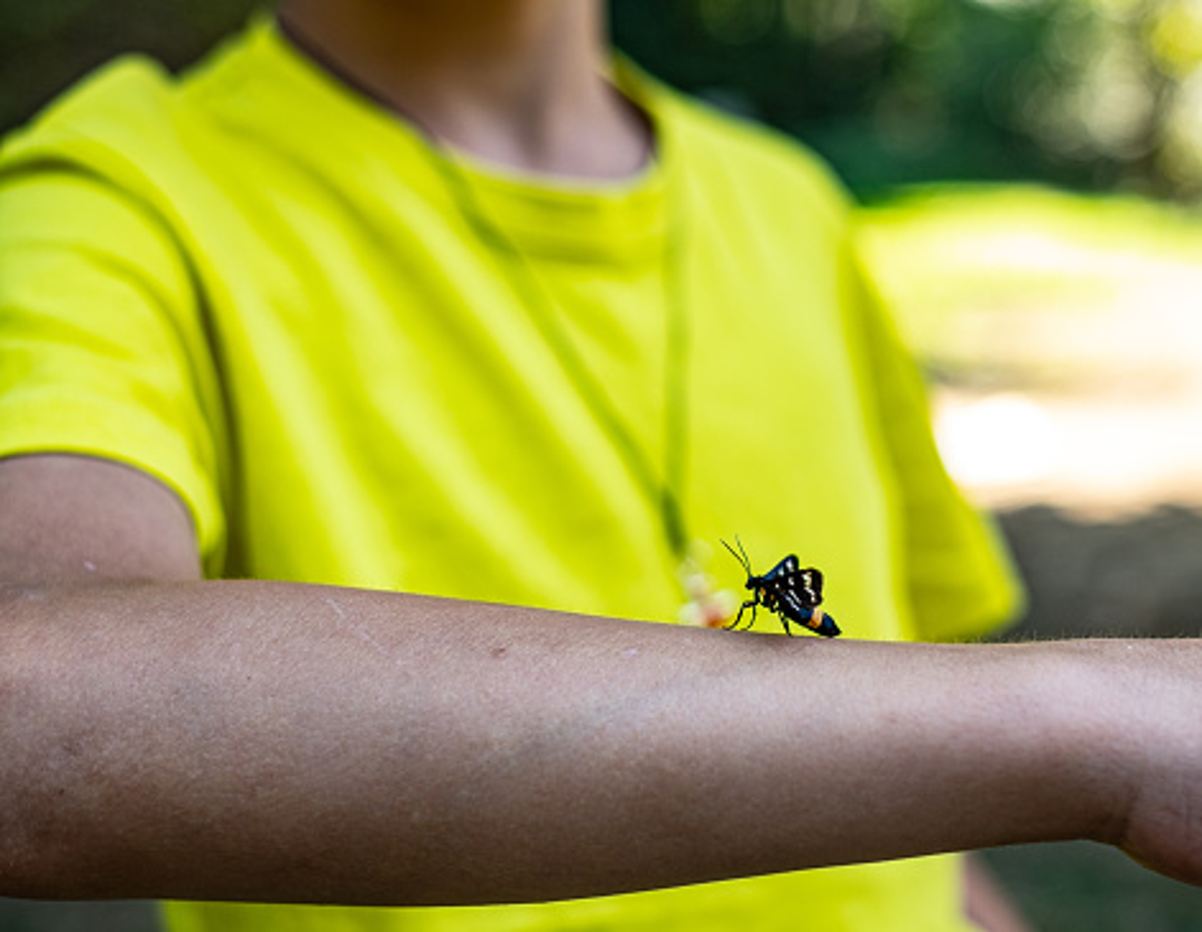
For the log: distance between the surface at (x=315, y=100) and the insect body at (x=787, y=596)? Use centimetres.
18
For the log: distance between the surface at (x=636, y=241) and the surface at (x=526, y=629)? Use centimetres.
18
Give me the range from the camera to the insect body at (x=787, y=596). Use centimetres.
43
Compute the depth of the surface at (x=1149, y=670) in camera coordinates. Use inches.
16
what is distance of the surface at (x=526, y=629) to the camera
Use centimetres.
40
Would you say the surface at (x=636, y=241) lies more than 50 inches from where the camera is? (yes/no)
no
